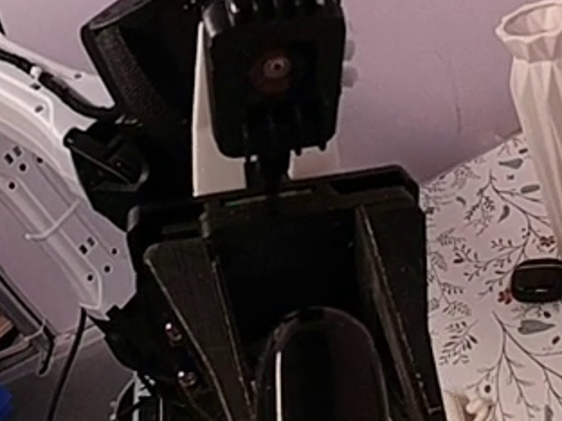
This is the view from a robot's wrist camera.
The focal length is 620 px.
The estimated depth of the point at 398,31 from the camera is 72 centimeters.
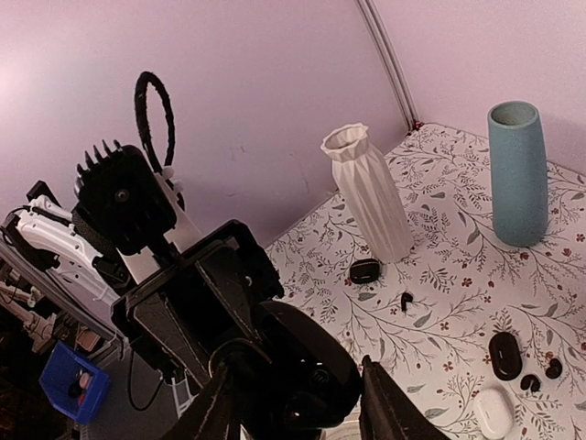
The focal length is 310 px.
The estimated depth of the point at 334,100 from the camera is 72 centimeters.
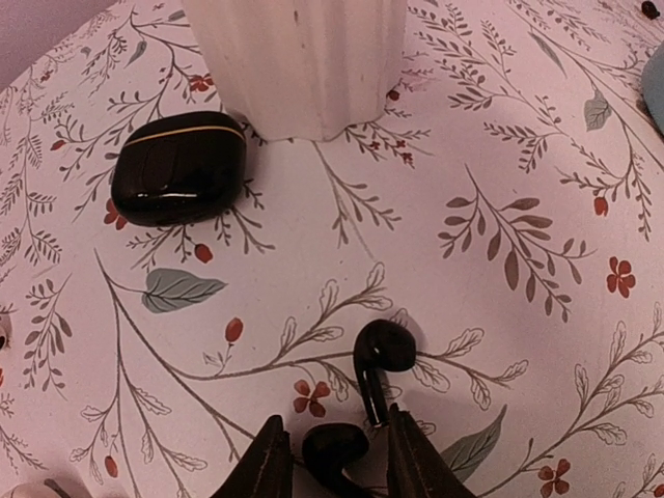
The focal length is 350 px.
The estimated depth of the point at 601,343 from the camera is 10 centimeters.
